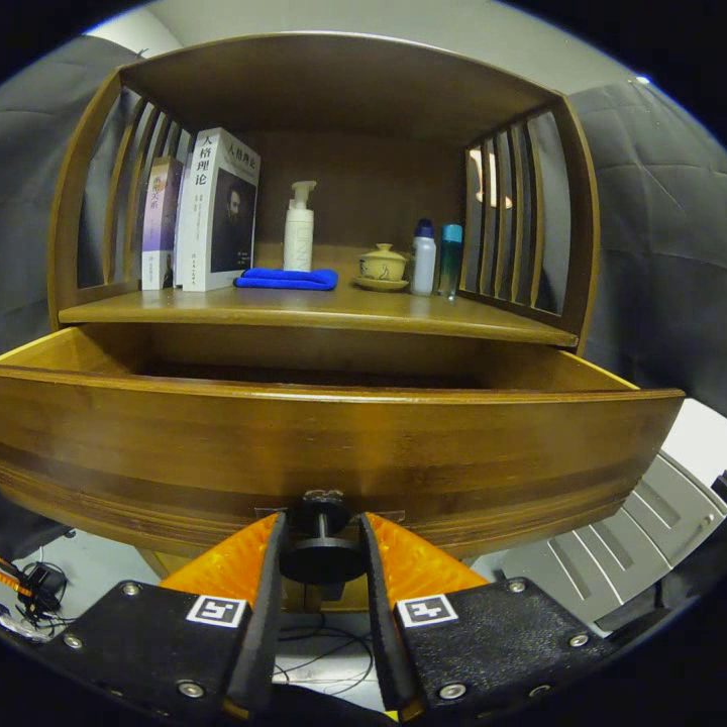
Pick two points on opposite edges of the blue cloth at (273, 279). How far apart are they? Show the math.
Physical size: about 14.0 cm
Edges: (236, 279), (337, 279)
Size in the image = 337 - 236 = 101 px
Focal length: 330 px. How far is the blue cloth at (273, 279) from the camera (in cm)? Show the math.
Distance from the camera = focal length * physical size / size in the image = 330 * 14.0 / 101 = 45.7 cm
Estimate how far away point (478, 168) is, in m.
0.44
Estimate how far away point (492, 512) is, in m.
0.15
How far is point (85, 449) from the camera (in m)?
0.14
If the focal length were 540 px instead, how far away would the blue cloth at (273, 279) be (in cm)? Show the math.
Distance from the camera = focal length * physical size / size in the image = 540 * 14.0 / 101 = 74.9 cm
